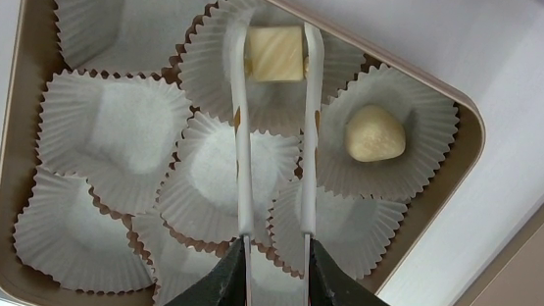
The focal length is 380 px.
[request] Viewing the camera frame through a mirror by mistake, on which side of the gripper would the vacant paper cup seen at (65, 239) seem to be, right or left?
[reply] right
[request] Would a sideways shift to the camera's left take the gripper toward or away from the vacant paper cup?
[reply] toward
[request] Which image half, right or left, should the arm drop a lid in so it is on the other side from the part of the box seen at (36, 55)?
[reply] right
[request] Using clock directions with 12 straight ahead, is the box seen at (36, 55) nearer 9 o'clock or 3 o'clock for someone in front of the camera facing it?
[reply] 3 o'clock
